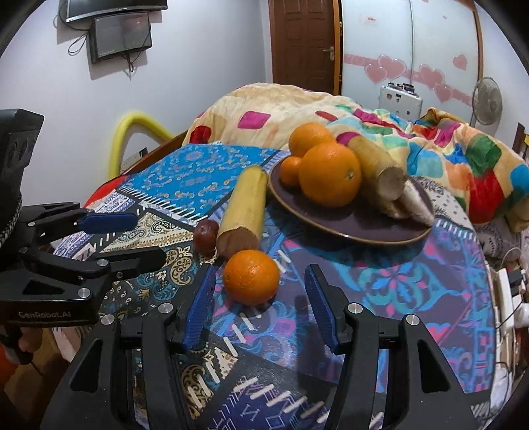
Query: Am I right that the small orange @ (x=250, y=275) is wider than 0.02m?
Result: Yes.
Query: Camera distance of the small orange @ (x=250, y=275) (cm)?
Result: 11.7cm.
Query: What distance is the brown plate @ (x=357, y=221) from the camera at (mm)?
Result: 177mm.
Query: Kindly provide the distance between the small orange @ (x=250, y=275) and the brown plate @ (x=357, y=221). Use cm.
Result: 11.8cm.
